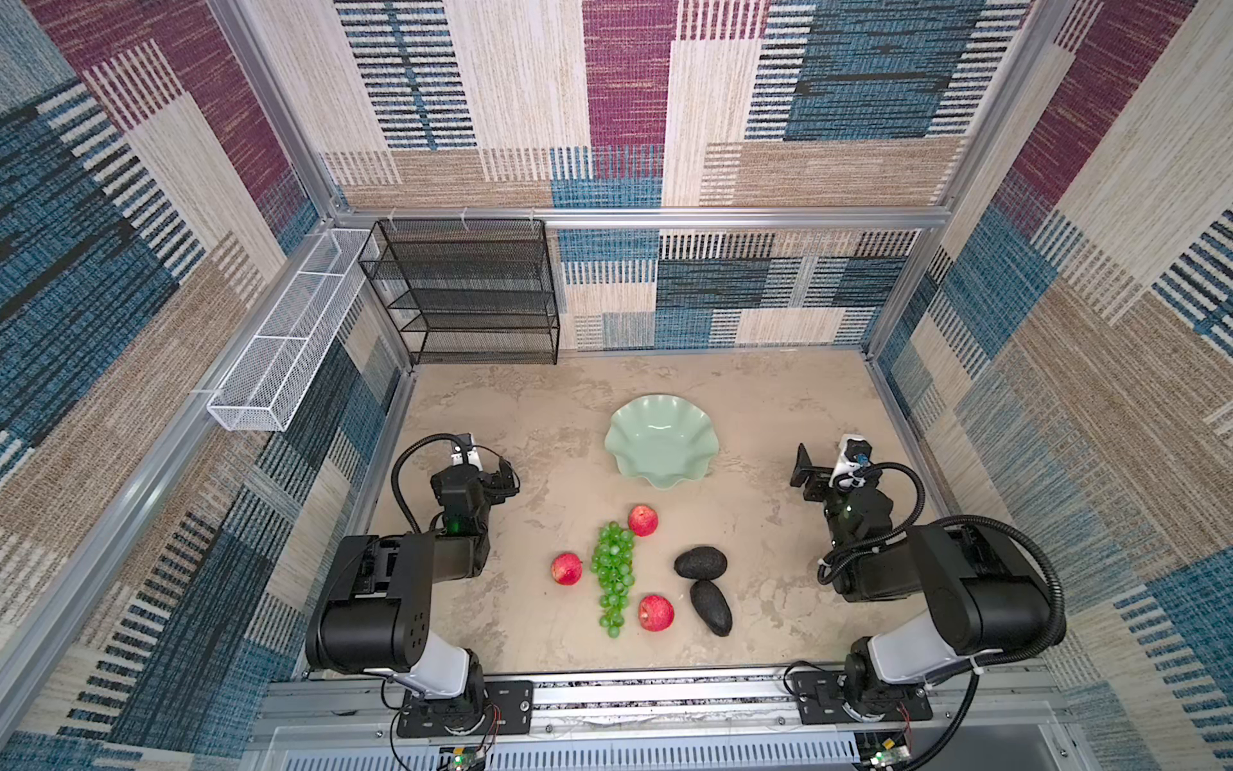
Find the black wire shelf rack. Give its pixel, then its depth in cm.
(457, 292), 112.9 cm
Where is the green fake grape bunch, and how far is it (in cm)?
(613, 560), 85.1 cm
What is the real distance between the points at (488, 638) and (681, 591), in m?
0.336
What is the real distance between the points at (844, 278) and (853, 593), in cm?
72.7
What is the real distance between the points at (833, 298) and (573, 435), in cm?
69.5
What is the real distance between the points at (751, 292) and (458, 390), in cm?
73.6
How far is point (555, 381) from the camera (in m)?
1.181
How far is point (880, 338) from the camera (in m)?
1.231
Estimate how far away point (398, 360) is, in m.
1.232
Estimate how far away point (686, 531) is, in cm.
92.7
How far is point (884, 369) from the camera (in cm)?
123.4
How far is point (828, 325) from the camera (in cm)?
122.6
